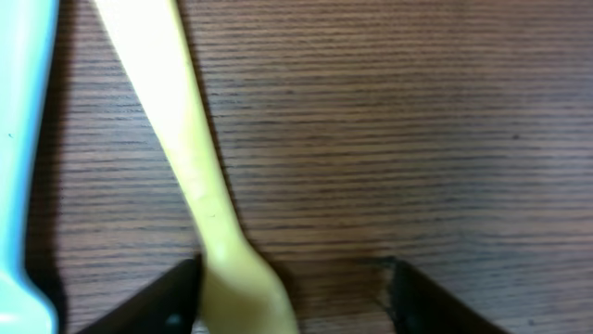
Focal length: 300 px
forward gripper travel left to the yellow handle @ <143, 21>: 2.9 centimeters.
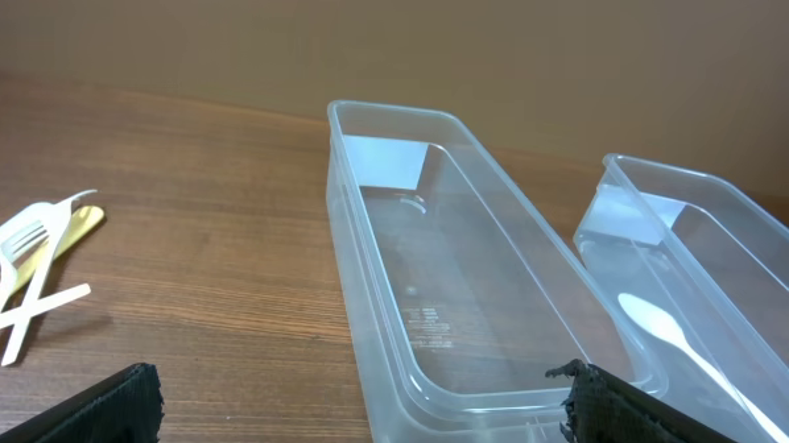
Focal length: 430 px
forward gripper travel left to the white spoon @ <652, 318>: 23.8 centimeters.
